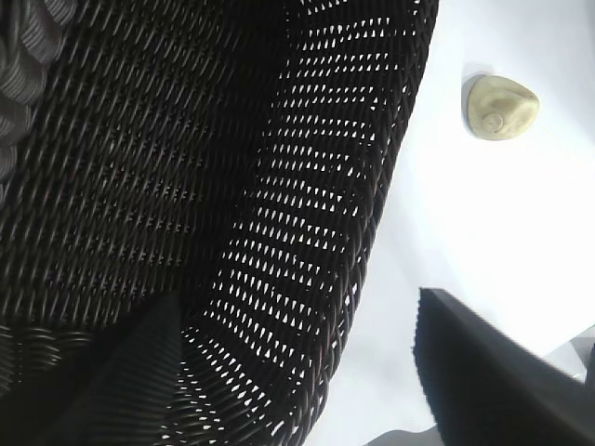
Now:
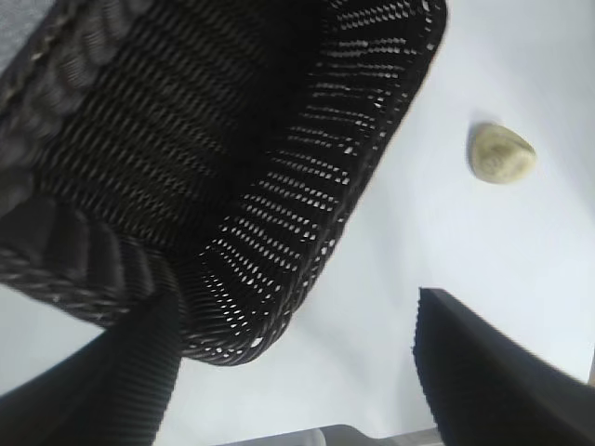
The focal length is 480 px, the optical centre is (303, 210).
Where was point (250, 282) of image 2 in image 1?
[267, 353]
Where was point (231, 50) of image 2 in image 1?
[179, 75]
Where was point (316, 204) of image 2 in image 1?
[325, 246]
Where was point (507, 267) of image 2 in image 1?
[523, 223]
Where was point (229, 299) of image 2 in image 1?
[247, 381]
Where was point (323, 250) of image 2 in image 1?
[347, 300]
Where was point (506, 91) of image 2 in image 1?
[493, 35]
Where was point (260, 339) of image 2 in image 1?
[298, 426]
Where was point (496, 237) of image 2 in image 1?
[508, 195]
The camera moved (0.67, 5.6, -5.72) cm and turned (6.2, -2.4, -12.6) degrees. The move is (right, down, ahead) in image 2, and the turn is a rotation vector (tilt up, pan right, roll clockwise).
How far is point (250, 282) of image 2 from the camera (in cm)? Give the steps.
Same point in image 1: (267, 353)
Lens distortion: small
Corrected for the turn = (267, 353) rotated by (-6.2, 2.4, 12.6) degrees = (249, 401)
Disparity in y = 401 - 282 = 119 px
Pixels from centre = 401 - 210 = 191 px
Depth = (focal length · move down - pixels from centre · move ahead) / disparity = (480 · 5.6 - 191 · (-5.72)) / 119 = (2688 - (-1092.52)) / 119 = 3780.52 / 119 = 31.8 cm
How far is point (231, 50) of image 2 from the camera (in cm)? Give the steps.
Same point in image 1: (179, 75)
Lens distortion: small
Corrected for the turn = (179, 75) rotated by (-6.2, 2.4, 12.6) degrees = (229, 110)
Disparity in y = 110 - 50 = 60 px
Pixels from centre = 110 - 210 = -100 px
Depth = (focal length · move down - pixels from centre · move ahead) / disparity = (480 · 5.6 - (-100) · (-5.72)) / 60 = (2688 - 572) / 60 = 2116 / 60 = 35.3 cm
